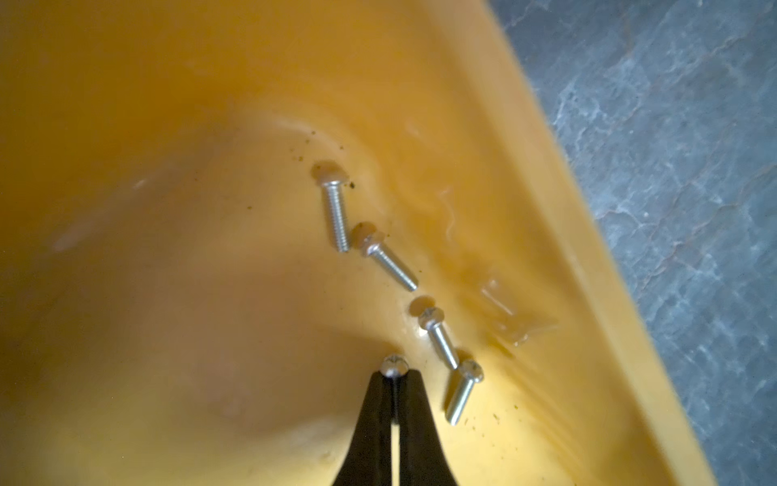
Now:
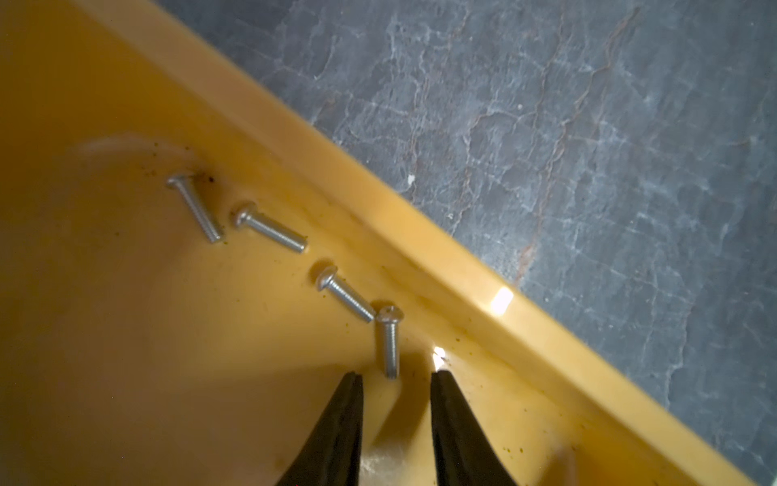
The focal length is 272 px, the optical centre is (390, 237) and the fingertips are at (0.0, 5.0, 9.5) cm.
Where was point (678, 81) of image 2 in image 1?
out of view
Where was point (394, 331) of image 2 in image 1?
[470, 387]
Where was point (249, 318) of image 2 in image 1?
[345, 326]
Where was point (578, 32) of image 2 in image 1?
[726, 162]
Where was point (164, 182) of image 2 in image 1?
[310, 174]
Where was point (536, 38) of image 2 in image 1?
[687, 154]
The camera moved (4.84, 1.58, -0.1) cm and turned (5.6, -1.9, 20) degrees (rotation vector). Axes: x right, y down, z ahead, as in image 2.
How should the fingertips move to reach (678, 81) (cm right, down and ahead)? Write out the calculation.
Match in image 1: out of view, so can't triangulate
Depth by eye ~ 12.2 cm
Right of the camera ~ 13.0 cm
Down from the camera ~ -6.6 cm
Offset = (right, down, depth) - fingertips = (13.0, -6.6, 12.2) - (0.0, 5.0, 9.5) = (13.0, -11.6, 2.7) cm
Would closing now pinch that exact spot? no
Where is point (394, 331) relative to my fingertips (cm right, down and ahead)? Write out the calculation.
Match in image 1: (470, 387)
Lens distortion: small
Corrected for the turn = (470, 387) rotated by (-5.6, 1.9, -20) degrees = (539, 384)
Parallax in x = 539 - 394 = 145 px
Pixels from centre = 539 - 390 = 149 px
Depth = (focal length * move right - pixels from centre * move ahead) / parallax = (272 * 4.84 - 149 * (-0.1)) / 145 = (1316.48 - (-14.9)) / 145 = 1331.38 / 145 = 9.2 cm
Right of the camera ~ 0.2 cm
Down from the camera ~ 3.0 cm
Offset = (right, down, depth) - fingertips = (0.2, 3.0, 9.2) - (0.0, 5.0, 9.5) = (0.2, -2.0, -0.3) cm
Would closing now pinch that exact spot? no
